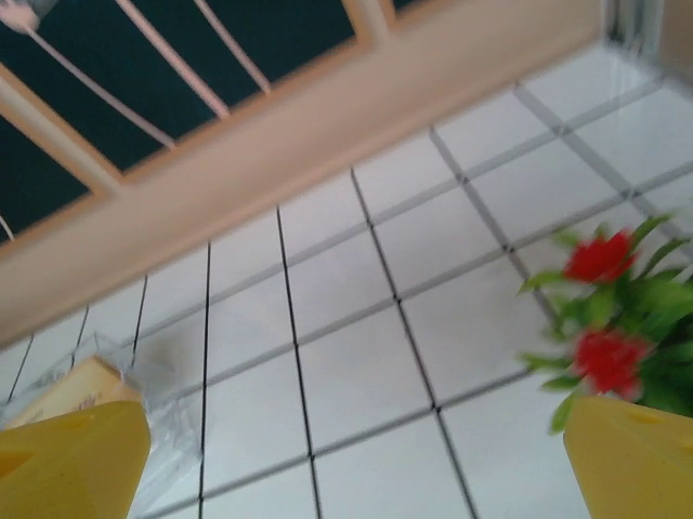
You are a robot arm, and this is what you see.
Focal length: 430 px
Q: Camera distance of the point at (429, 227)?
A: 39.7 cm.
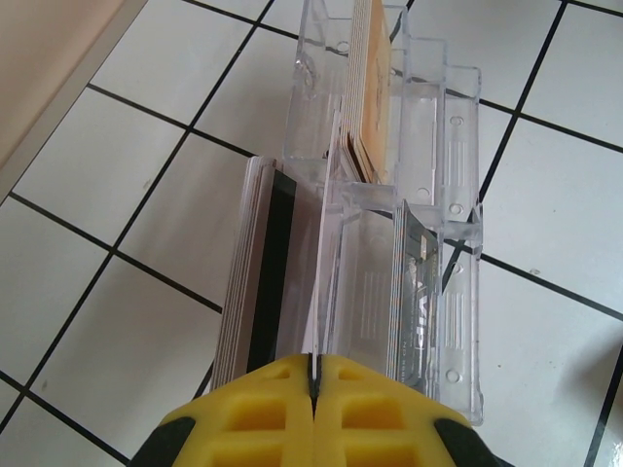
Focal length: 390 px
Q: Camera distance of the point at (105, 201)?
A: 26.7 cm.
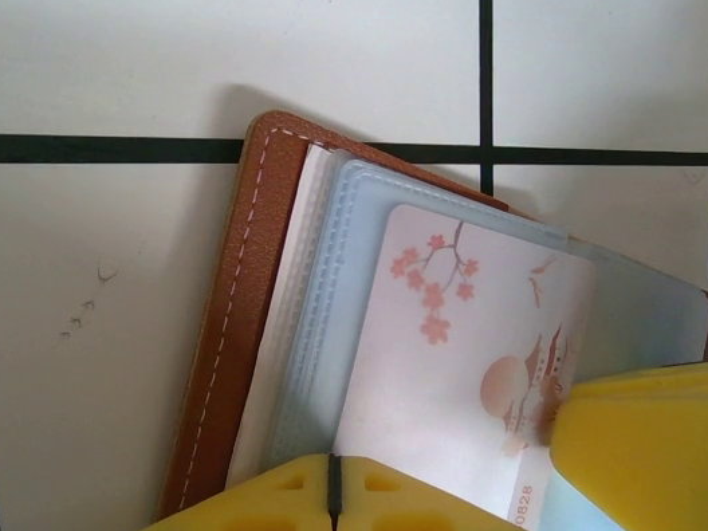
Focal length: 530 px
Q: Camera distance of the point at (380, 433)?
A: 9.5 cm.
